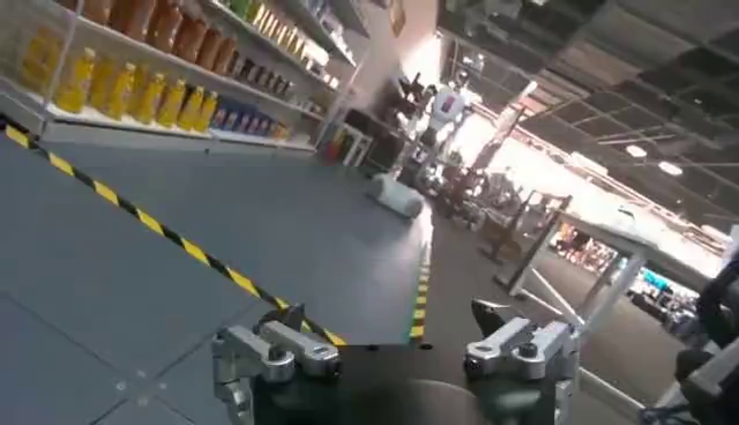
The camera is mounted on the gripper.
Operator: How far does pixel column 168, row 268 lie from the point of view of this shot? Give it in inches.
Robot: Approx. 39.8 inches
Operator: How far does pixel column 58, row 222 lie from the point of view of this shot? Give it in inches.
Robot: Approx. 36.9 inches
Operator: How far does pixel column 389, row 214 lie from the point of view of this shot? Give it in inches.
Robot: Approx. 150.5 inches
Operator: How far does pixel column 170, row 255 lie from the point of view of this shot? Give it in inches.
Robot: Approx. 42.2 inches
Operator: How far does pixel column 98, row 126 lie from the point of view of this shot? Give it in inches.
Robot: Approx. 60.0 inches
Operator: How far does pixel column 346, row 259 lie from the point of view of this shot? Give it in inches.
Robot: Approx. 74.1 inches
